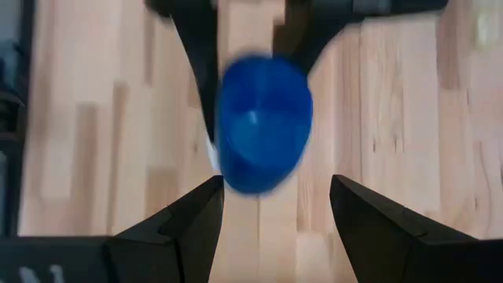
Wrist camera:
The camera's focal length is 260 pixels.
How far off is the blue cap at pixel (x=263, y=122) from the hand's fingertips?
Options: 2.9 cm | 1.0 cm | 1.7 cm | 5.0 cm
2.9 cm
